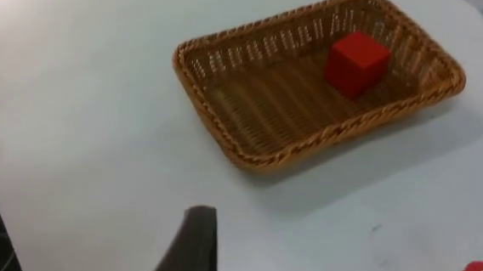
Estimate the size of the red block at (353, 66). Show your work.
Physical size ≈ 6.8 cm
Edges: (338, 88), (372, 40)
Size in the image = sqrt((372 - 338)^2 + (88 - 40)^2) = 59 px
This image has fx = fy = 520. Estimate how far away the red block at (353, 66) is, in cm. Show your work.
Distance = focal length * physical size / size in the image = 520 * 6.8 / 59 = 59.9 cm
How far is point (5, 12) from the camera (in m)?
0.735
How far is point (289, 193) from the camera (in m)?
0.541
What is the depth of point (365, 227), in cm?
51.6
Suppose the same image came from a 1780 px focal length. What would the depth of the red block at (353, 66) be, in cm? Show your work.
Distance = focal length * physical size / size in the image = 1780 * 6.8 / 59 = 205.2 cm
